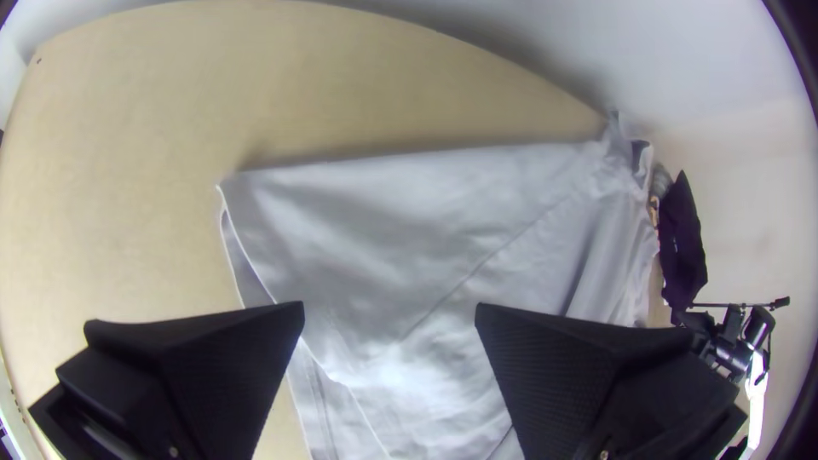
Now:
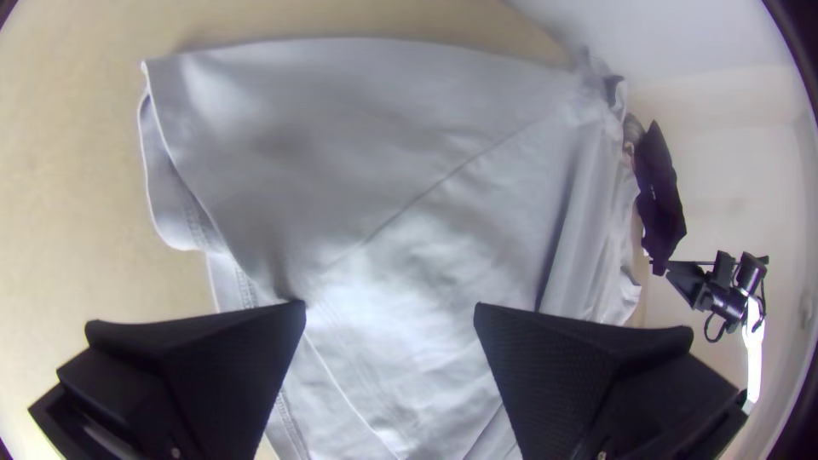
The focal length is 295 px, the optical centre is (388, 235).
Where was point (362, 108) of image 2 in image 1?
[403, 225]
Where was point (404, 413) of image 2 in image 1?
[417, 448]
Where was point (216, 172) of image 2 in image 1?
[290, 282]
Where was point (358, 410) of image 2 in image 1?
[382, 443]
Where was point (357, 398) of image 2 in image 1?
[383, 435]
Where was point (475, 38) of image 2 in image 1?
[507, 131]
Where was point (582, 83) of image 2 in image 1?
[609, 151]
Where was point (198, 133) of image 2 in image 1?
[274, 251]
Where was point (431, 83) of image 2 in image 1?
[462, 192]
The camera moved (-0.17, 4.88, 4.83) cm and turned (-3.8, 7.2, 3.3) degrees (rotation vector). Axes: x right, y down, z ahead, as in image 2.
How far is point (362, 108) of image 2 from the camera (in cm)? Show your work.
In image 1: (403, 225)
Lens distortion: too large to triangulate
Depth ≈ 14.8 cm
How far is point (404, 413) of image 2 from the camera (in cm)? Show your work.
In image 1: (417, 448)
Lens distortion: too large to triangulate
Depth ≈ 15.8 cm
